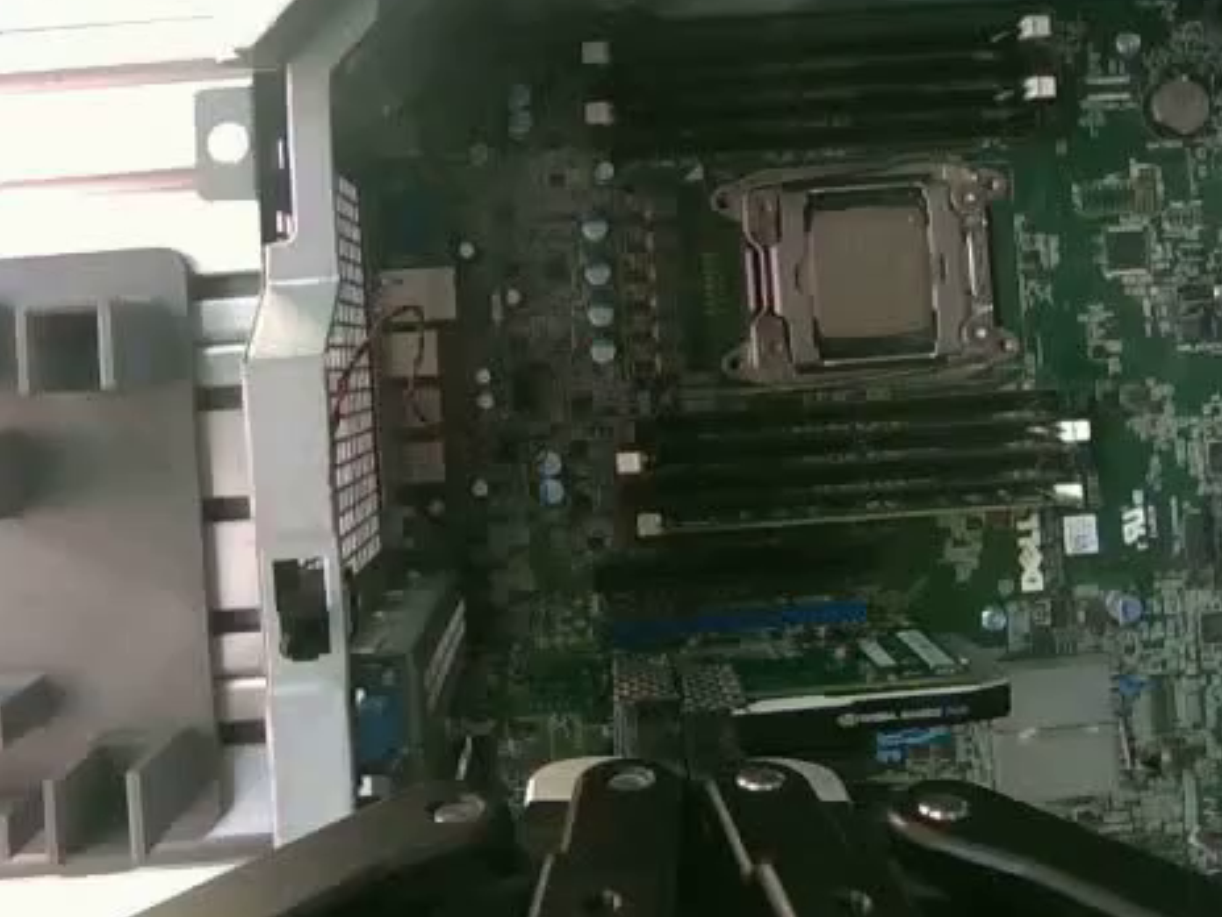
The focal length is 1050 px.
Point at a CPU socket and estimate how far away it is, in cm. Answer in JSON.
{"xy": [867, 280], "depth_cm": 35.4}
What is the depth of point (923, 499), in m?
0.356
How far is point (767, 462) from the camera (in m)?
0.355
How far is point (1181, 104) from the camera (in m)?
0.360
